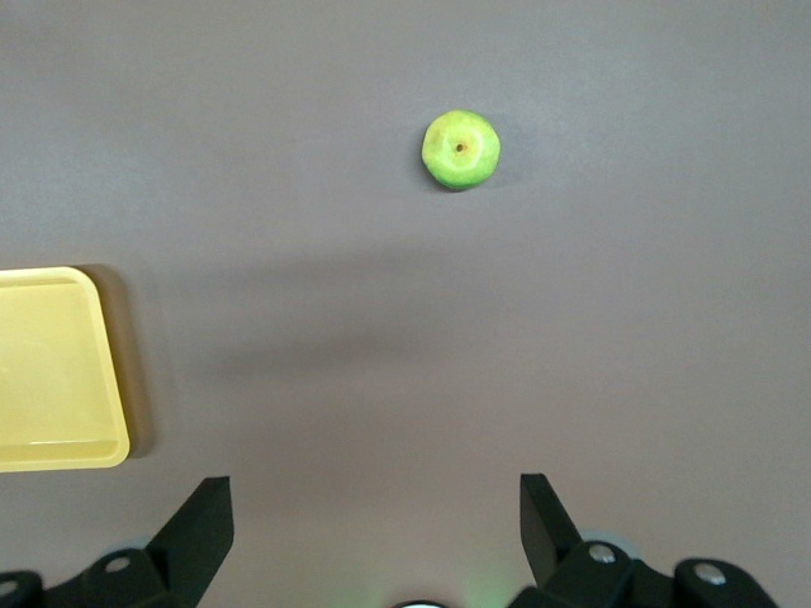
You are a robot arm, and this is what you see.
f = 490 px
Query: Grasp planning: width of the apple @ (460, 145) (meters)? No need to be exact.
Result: ~0.08 meters
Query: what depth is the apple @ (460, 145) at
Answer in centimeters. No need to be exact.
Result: ~49 centimeters
